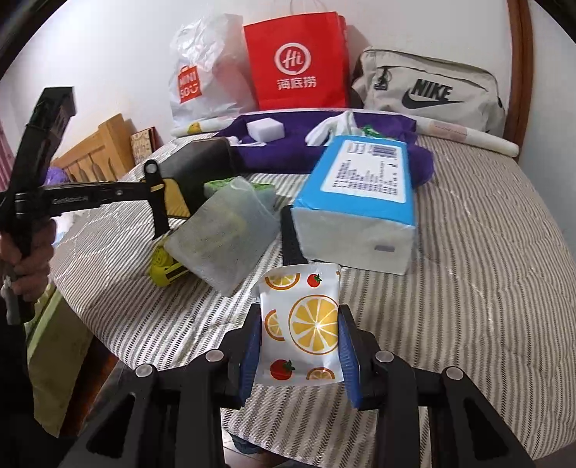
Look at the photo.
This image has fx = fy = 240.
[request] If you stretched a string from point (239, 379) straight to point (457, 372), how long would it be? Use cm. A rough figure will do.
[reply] 7 cm
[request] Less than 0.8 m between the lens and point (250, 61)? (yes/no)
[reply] yes
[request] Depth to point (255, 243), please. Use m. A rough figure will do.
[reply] 0.22 m
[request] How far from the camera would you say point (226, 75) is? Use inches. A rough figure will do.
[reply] 20 in
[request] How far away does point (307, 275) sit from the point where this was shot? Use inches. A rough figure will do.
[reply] 5 in
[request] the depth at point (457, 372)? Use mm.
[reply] 55 mm
